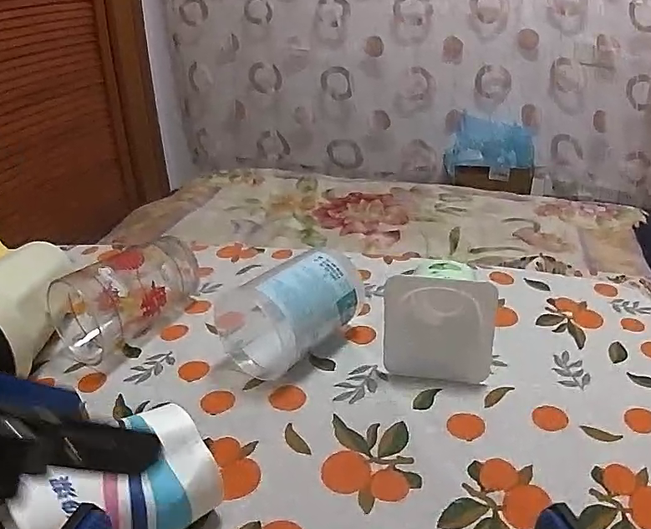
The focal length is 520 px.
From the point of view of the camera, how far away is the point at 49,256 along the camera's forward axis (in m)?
0.362

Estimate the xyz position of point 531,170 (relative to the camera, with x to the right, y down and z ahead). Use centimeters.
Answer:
(77.7, -38.3, 184.2)

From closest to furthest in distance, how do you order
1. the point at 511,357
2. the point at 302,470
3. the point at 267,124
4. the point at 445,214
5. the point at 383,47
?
1. the point at 302,470
2. the point at 511,357
3. the point at 445,214
4. the point at 383,47
5. the point at 267,124

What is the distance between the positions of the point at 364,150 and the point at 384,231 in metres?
1.086

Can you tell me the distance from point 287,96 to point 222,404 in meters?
2.092

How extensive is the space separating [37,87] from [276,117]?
1.289m

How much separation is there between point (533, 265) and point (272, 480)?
806 millimetres

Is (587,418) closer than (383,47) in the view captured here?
Yes

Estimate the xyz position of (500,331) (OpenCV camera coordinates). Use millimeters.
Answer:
(118, 42, 329)

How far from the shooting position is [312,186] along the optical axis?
151.4 centimetres

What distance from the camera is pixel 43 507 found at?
14.7 centimetres

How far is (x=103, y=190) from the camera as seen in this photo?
1.347 m

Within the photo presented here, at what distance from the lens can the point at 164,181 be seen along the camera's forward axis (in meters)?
2.263

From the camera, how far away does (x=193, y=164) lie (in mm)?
2429

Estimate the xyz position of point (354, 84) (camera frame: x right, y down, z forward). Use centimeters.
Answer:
(12.2, -76.9, 209.6)

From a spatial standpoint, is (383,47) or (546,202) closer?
(546,202)

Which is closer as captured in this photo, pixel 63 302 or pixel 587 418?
pixel 587 418

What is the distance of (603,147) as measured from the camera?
184.9cm

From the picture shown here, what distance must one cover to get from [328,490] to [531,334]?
0.182 metres

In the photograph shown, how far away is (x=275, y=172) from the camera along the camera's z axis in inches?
63.21

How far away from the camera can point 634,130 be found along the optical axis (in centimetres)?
177.2

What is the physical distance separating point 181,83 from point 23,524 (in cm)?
242.1

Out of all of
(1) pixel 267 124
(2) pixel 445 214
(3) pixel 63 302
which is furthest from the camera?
(1) pixel 267 124
